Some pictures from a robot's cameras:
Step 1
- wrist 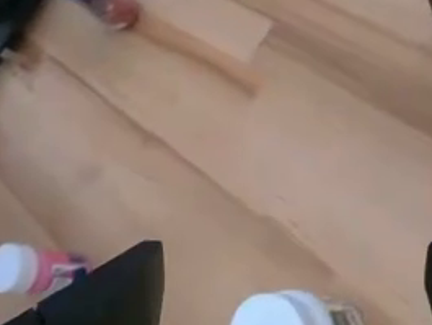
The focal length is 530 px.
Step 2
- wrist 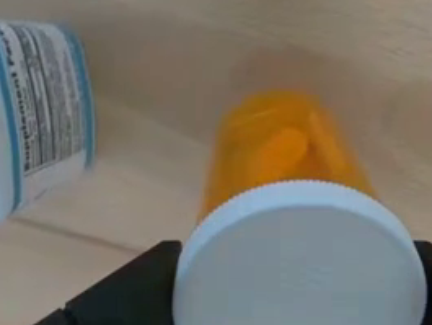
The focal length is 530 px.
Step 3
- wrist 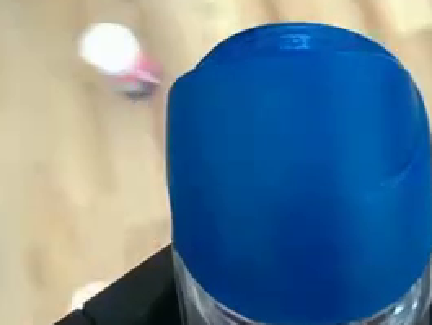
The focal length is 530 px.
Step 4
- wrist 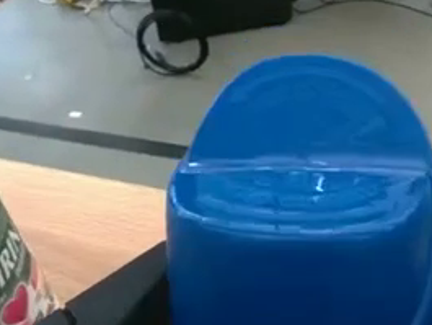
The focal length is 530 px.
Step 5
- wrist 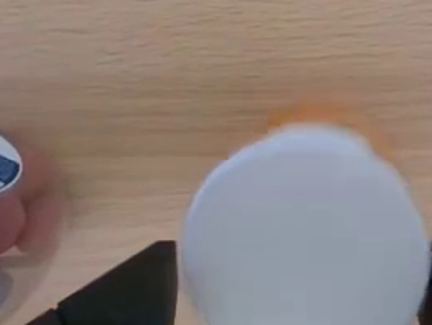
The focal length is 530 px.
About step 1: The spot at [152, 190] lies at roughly 0.46 m from the camera.
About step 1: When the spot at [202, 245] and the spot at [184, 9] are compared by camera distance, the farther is the spot at [184, 9].
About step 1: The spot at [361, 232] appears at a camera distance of 0.35 m.
